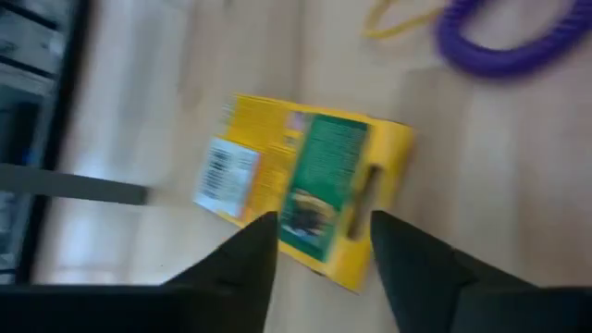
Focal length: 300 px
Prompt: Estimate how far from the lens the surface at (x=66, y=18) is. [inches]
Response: 15.2 inches

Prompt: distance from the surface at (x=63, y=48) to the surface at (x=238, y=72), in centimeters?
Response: 33.3 centimeters

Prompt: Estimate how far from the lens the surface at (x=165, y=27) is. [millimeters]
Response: 272 millimeters

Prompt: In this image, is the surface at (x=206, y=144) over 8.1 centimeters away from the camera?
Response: yes

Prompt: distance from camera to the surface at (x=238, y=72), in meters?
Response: 0.199 meters

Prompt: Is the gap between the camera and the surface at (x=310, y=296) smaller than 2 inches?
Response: no

